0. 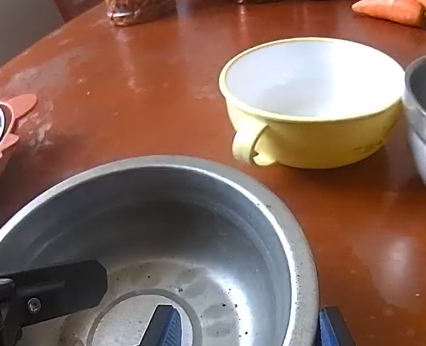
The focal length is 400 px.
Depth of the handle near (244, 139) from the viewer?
About 202 millimetres.
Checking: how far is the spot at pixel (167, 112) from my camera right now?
About 307 millimetres.
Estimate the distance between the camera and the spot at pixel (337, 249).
About 184 millimetres.
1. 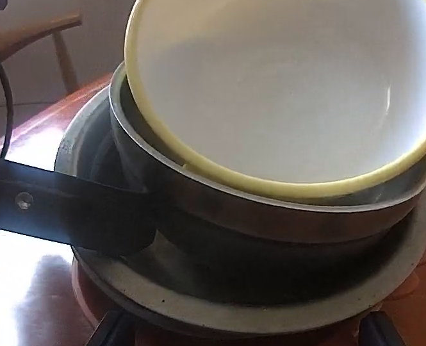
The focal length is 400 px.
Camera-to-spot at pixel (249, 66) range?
About 140 millimetres.
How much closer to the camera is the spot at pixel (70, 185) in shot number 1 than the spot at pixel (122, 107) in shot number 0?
225 millimetres.
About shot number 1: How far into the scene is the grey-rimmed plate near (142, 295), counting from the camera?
About 108 millimetres.
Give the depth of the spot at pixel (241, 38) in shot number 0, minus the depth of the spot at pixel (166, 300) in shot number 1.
304 millimetres.
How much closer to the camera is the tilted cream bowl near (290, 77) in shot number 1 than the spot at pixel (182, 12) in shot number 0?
387 millimetres.
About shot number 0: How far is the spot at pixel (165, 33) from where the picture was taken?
About 460 millimetres.
